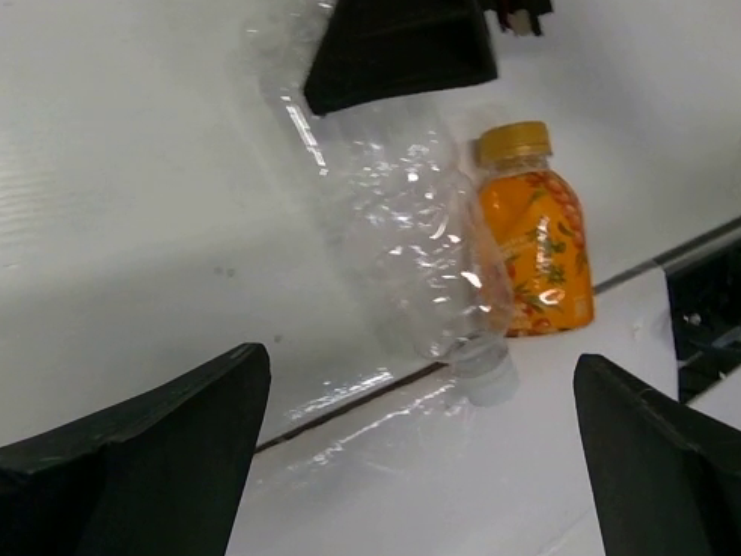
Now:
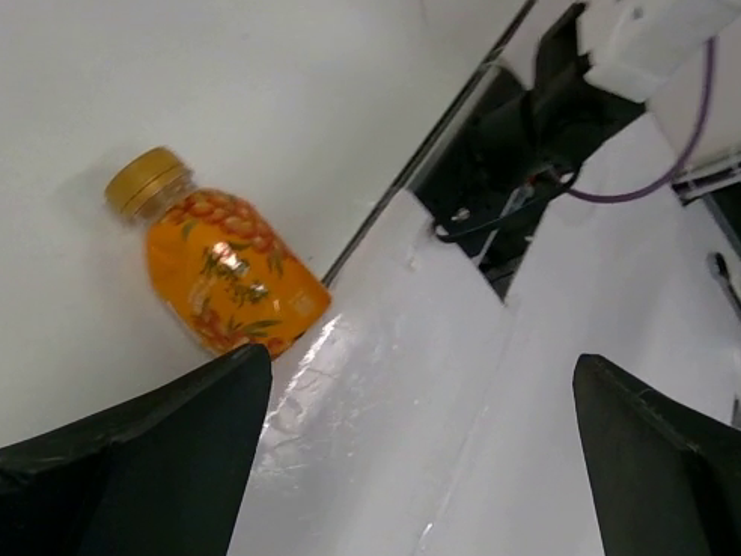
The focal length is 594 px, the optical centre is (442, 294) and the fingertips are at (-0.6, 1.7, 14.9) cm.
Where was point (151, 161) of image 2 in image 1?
[533, 130]
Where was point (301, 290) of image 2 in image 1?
[584, 295]
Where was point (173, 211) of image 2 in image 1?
[531, 176]
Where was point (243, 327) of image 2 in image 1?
[528, 295]
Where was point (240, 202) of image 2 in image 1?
[576, 198]
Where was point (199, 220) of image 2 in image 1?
[549, 193]
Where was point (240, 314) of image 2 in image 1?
[533, 283]
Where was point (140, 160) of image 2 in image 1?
[526, 125]
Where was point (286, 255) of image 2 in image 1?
[586, 261]
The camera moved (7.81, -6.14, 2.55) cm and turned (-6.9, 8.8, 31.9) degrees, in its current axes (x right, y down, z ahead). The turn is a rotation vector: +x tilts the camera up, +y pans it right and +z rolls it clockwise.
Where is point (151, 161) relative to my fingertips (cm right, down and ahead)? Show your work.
Same point in image 1: (533, 130)
Lens distortion: small
Corrected for the turn = (533, 130) rotated by (6.9, -8.8, -31.9) degrees = (323, 54)
Shift in x = 323 − 151 = 172 px
Pixels from centre = 323 − 442 = -119 px
Depth = (focal length × move right − pixels from centre × move ahead) ÷ shift = (594 × 7.81 − (-119) × 2.55) ÷ 172 = (4639.14 − (-303.45)) ÷ 172 = 4942.59 ÷ 172 = 28.7 cm
Right of the camera ≈ -14.2 cm
Down from the camera ≈ -6.5 cm
Offset = (right, down, depth) − fingertips = (-14.2, -6.5, 28.7) − (-0.6, 1.7, 14.9) = (-13.6, -8.2, 13.8) cm
Between the fingers? no
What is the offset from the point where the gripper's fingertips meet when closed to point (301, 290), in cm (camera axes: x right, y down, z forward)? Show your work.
Same point in image 1: (584, 295)
Lens distortion: small
Corrected for the turn = (584, 295) rotated by (6.9, -8.8, -31.9) degrees = (456, 177)
Shift in x = 456 − 301 = 155 px
Pixels from centre = 456 − 442 = 14 px
Depth = (focal length × move right − pixels from centre × move ahead) ÷ shift = (594 × 7.81 − 14 × 2.55) ÷ 155 = (4639.14 − 35.7) ÷ 155 = 4603.44 ÷ 155 = 29.7 cm
Right of the camera = (x − centre x) × depth ÷ focal length = (301 − 442) × 29.7 ÷ 594 = -7.0 cm
Down from the camera = (y − centre y) × depth ÷ focal length = (290 − 294) × 29.7 ÷ 594 = -0.2 cm
Offset = (right, down, depth) − fingertips = (-7.0, -0.2, 29.7) − (-0.6, 1.7, 14.9) = (-6.4, -1.9, 14.8) cm
Between the fingers? no
